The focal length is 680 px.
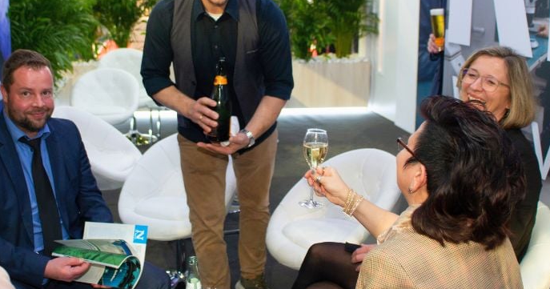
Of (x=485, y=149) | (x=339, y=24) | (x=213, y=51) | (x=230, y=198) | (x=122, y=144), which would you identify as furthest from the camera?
(x=339, y=24)

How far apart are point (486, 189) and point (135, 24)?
7.94m

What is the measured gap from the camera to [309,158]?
2.60m

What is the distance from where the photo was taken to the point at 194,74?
3096mm

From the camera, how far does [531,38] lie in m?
3.16

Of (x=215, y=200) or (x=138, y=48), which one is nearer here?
(x=215, y=200)

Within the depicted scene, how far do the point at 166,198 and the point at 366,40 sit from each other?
6619 millimetres

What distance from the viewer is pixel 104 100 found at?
21.4 feet

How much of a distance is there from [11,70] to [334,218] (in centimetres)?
185

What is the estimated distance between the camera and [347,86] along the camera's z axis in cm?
964

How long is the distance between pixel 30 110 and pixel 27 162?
230mm

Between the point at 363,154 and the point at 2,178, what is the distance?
192 centimetres

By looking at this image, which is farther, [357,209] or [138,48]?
[138,48]

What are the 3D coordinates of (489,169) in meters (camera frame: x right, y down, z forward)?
(0.50, 0.06, 1.64)

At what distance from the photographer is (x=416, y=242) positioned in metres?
1.65

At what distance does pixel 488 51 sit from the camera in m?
2.72

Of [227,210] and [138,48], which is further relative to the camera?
[138,48]

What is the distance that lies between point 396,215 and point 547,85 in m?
1.05

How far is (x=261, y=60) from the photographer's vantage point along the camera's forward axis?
318 cm

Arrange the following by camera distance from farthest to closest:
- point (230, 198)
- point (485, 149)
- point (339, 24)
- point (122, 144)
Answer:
point (339, 24) → point (122, 144) → point (230, 198) → point (485, 149)

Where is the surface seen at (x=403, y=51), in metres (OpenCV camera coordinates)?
(1.61, -1.18, 8.67)

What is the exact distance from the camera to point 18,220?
2659 millimetres

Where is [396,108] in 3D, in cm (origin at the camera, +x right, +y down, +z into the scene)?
(158, -47, 895)
